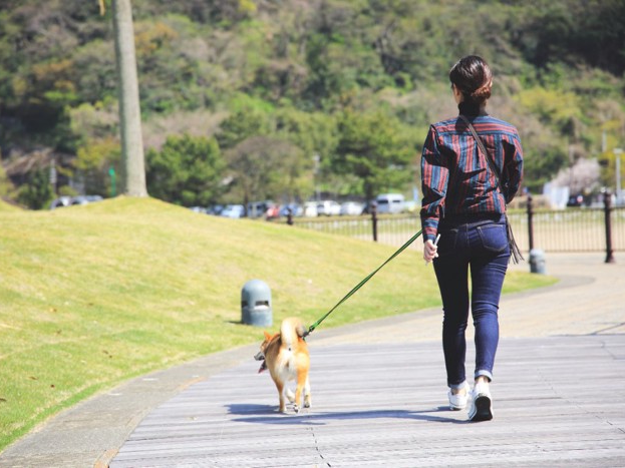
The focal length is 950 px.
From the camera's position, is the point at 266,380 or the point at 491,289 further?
the point at 266,380

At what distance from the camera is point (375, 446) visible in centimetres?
516

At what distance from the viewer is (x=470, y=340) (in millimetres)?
11263

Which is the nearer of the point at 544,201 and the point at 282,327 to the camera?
the point at 282,327

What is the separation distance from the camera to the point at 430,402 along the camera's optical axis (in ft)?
21.6

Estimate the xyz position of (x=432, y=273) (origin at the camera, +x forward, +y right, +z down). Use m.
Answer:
(22.16, 2.80, 0.91)

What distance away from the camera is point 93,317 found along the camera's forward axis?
12.9 metres

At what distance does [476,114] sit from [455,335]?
1.35 m

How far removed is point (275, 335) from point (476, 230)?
1.90 metres

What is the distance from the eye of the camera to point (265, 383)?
840cm

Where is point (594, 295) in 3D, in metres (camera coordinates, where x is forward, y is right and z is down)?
(18.39, 5.44, 1.18)

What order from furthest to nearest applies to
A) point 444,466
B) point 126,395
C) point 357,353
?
1. point 357,353
2. point 126,395
3. point 444,466

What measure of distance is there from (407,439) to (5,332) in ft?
21.8

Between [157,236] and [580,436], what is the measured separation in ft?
48.5

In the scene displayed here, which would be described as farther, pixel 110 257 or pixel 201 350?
pixel 110 257

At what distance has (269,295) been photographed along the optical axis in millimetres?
14334

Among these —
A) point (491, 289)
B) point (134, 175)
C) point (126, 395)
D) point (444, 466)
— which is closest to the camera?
point (444, 466)

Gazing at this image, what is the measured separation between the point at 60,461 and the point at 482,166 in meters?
3.05

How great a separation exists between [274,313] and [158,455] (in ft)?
34.2

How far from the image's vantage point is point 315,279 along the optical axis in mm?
18938

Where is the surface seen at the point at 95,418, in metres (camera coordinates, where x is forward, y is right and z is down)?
(7.26, -1.65, 1.41)

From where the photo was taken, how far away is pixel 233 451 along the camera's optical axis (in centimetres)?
530

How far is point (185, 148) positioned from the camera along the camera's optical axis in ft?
245
